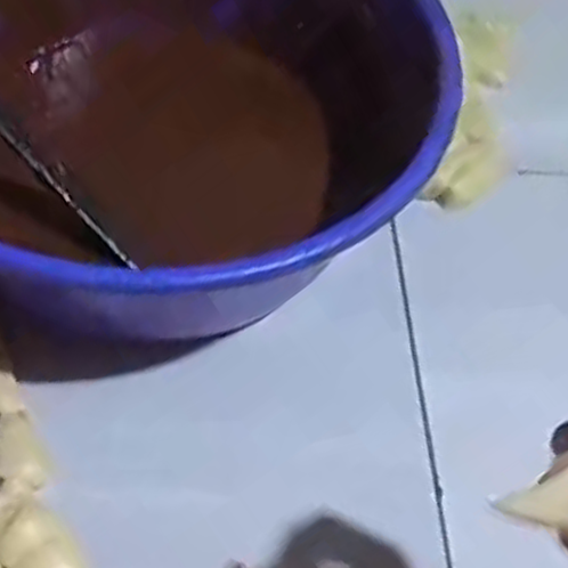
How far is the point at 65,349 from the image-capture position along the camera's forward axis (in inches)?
23.49

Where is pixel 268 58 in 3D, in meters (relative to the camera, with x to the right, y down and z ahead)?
(-0.015, -0.189, 0.748)

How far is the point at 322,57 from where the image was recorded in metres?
0.733

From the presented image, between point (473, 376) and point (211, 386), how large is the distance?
261mm

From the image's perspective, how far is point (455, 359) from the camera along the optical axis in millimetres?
778

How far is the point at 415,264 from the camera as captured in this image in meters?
0.790

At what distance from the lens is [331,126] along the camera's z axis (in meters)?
0.752

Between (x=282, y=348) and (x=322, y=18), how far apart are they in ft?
0.885

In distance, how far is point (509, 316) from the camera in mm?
775

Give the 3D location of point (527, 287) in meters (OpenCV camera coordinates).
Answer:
(0.217, 0.007, 0.772)

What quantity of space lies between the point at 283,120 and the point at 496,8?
22.77 inches

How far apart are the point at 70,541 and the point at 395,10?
469mm

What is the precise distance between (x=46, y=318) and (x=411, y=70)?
0.349 m

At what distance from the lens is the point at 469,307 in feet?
2.573

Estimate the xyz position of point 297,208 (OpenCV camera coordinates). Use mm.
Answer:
(11, -66, 774)

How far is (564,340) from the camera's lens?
0.761 m

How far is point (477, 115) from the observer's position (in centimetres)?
78.4

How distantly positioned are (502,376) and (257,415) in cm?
24.5
